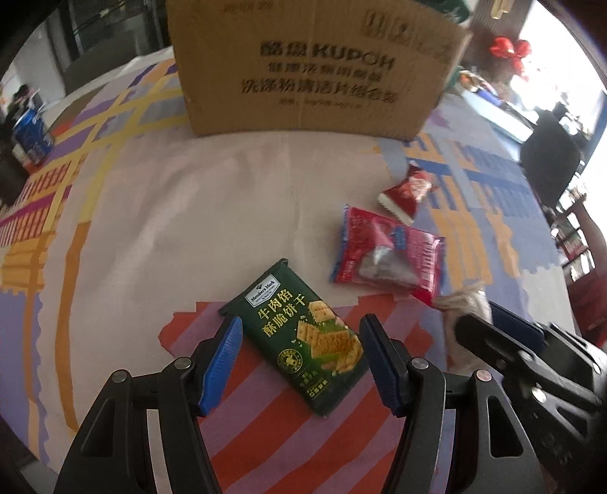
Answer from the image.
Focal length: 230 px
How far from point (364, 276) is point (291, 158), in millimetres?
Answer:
117 millimetres.
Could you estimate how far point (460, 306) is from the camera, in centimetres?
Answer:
10.9 centimetres.
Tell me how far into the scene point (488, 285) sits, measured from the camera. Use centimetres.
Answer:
15.6 centimetres.
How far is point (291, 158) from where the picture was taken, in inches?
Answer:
7.3 inches.
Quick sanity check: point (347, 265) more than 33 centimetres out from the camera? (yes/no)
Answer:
No.
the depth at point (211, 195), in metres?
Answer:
0.166 metres.
